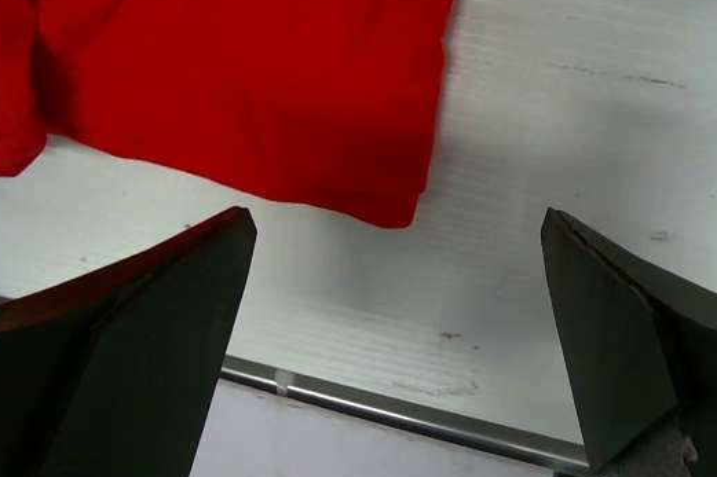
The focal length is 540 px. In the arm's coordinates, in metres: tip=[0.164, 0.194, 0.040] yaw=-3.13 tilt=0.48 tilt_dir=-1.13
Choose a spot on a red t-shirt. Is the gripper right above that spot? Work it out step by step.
Red t-shirt: pixel (216, 3)
Spot straight below the gripper: (420, 176)
Gap right in the picture ≈ -0.062 m
Gap up in the picture ≈ 0.053 m
Picture right, in the arm's axes = (cos(yaw), sin(yaw)) = (cos(-3.13), sin(-3.13)) = (-1.000, -0.012)
Picture up, in the arm's axes = (-sin(yaw), cos(yaw)) = (0.012, -1.000)
Move = gap right · picture right + gap up · picture up = -0.062 · (-1.000, -0.012) + 0.053 · (0.012, -1.000) = (0.063, -0.052) m
New position = tip + move = (0.164, 0.194) + (0.063, -0.052) = (0.227, 0.142) m
Distance to move = √(0.063² + (-0.052)²) = 0.082 m
Lined up (within 0.02 m)? 0.082 ≥ 0.02, so no
